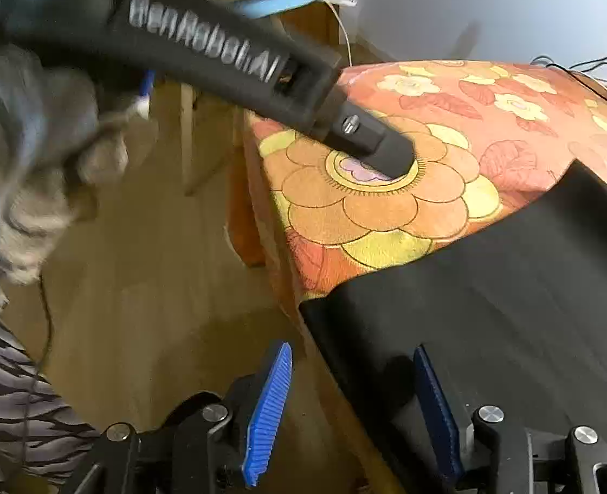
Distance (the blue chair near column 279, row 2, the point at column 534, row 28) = 56.7 cm
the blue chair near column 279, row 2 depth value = 47.6 cm
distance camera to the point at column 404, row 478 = 9.4 cm
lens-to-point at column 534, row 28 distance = 50.6 cm
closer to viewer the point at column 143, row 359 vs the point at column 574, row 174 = the point at column 574, row 174
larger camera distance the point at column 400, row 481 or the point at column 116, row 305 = the point at column 116, row 305
